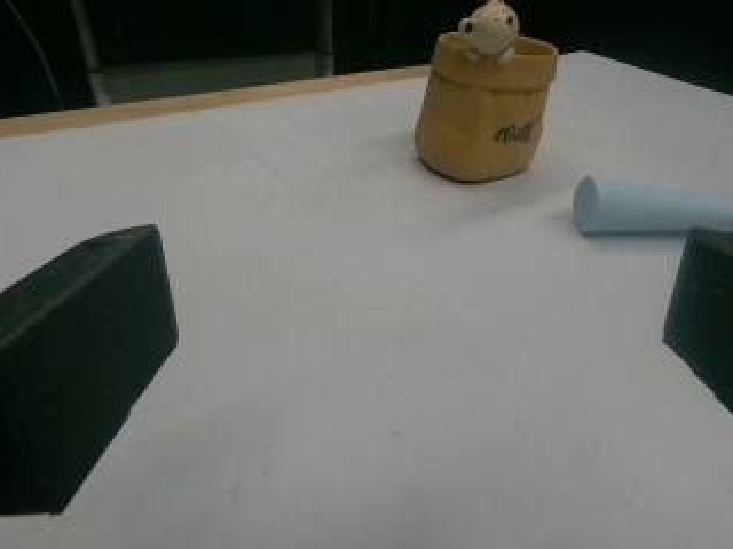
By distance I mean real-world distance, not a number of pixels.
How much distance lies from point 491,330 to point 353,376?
63 mm

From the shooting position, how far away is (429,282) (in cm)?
23.1

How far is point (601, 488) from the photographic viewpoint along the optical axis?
0.15 m

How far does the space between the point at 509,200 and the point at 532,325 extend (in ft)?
0.38

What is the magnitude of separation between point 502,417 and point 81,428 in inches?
5.36

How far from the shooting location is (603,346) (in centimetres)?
20.0

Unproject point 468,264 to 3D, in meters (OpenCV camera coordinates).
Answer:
(0.051, -0.005, 0.244)

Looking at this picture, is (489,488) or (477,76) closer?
(489,488)

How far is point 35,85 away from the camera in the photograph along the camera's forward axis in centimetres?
139.6

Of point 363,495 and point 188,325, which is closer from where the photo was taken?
point 363,495

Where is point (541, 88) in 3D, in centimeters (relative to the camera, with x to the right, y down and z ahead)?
(10.6, -11.2, 29.2)

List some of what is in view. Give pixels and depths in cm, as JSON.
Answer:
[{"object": "tan pouch", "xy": [484, 108], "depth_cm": 28.6}, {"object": "brush handle", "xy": [667, 209], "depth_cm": 26.2}]

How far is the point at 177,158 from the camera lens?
324 millimetres

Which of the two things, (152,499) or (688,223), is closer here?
(152,499)

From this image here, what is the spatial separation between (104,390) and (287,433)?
9.8cm

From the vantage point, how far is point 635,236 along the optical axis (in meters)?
0.27

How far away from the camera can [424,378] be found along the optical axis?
0.18 metres

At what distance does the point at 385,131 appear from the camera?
382 mm
